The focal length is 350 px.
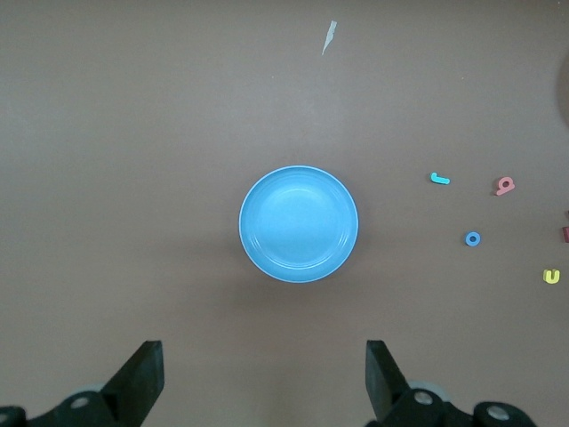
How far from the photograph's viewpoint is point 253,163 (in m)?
0.58

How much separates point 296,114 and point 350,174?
13.5cm

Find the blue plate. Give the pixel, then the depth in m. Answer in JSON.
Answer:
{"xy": [300, 224], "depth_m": 0.589}

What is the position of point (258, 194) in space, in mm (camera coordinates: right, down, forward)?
(-48, -38, 576)

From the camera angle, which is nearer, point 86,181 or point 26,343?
point 86,181

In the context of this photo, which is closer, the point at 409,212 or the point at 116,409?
the point at 116,409

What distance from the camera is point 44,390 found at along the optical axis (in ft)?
2.12

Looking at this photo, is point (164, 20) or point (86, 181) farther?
point (86, 181)

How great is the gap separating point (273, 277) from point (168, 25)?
45.1 cm

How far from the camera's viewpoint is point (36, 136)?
1.893 feet

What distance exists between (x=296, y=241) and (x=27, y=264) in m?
0.48

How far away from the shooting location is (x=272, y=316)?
621mm

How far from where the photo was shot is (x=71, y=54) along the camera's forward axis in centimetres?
55.6

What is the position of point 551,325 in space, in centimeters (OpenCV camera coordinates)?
(47.7, 19.5, 61.7)

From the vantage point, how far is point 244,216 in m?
0.57

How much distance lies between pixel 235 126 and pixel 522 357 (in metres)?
0.66

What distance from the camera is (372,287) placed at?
0.61 meters

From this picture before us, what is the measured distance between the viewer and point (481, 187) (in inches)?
22.91
